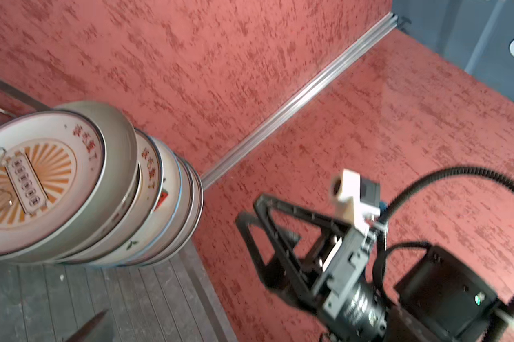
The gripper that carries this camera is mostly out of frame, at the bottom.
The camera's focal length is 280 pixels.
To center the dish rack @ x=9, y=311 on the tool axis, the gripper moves 26.5 centimeters to the left and 18.3 centimeters down.
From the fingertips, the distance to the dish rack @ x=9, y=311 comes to 35.5 centimeters.
